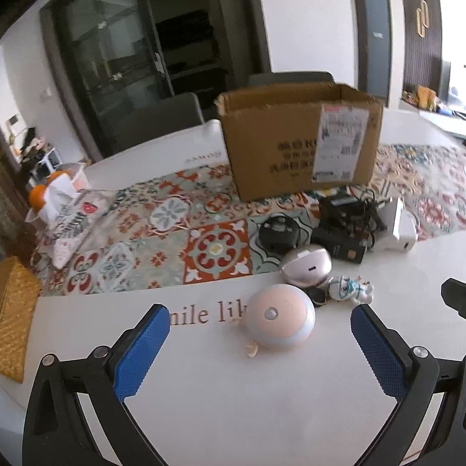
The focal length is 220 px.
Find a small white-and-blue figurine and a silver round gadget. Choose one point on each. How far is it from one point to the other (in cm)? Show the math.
Small white-and-blue figurine: at (351, 289), depth ≈ 21.6 cm
Silver round gadget: at (307, 266), depth ≈ 23.6 cm
Offset across the image ≈ 5.1 cm
Depth offset = 23.6 − 21.6 = 2.0 cm
Distance = √(offset across the image² + depth offset²) = √(5.1² + 2.0²) = 5.5 cm
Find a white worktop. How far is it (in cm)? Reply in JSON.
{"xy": [263, 394], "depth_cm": 18.4}
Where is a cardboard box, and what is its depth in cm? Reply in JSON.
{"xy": [300, 140], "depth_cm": 27.4}
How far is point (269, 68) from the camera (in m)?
1.11
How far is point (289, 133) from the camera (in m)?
0.26
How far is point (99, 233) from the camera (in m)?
0.37
